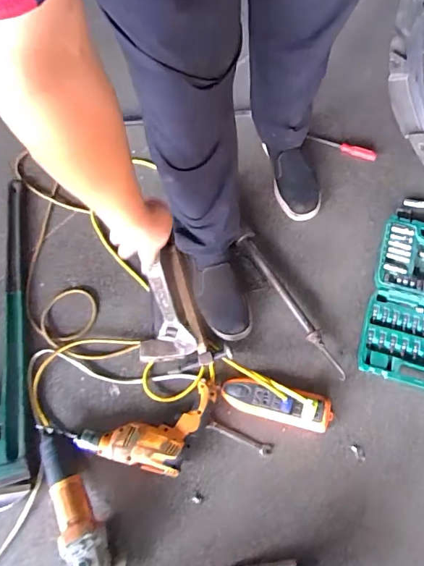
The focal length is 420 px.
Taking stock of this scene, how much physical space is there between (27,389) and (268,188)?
2.423 feet

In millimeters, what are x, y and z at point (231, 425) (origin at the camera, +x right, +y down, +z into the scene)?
(43, 304, 881)

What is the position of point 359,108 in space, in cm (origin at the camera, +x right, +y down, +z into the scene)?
(40.0, -47.2, 113.5)

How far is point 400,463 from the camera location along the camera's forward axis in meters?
0.85

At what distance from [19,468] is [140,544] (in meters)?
0.29

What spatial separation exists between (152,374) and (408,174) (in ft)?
2.69

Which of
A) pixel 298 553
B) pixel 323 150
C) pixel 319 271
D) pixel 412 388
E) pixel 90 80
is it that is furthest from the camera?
pixel 323 150

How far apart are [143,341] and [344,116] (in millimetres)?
801

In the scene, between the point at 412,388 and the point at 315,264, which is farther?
the point at 315,264

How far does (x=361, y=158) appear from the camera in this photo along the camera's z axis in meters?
1.10

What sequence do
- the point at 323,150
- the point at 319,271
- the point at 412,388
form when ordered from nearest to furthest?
the point at 412,388 < the point at 319,271 < the point at 323,150

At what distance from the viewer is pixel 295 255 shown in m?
1.00

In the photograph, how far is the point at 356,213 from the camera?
105.2 centimetres

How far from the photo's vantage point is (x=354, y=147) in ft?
3.62

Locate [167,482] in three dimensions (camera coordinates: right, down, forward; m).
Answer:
(-0.093, 0.418, 0.869)

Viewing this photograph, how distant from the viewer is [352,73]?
1.15 meters

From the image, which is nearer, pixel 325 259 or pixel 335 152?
pixel 325 259

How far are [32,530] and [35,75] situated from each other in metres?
0.87

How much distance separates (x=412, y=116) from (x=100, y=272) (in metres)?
0.73

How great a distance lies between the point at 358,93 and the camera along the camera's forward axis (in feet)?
3.76

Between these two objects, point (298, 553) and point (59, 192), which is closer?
point (298, 553)

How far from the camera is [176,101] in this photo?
58.5 cm

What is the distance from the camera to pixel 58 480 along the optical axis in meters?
0.80
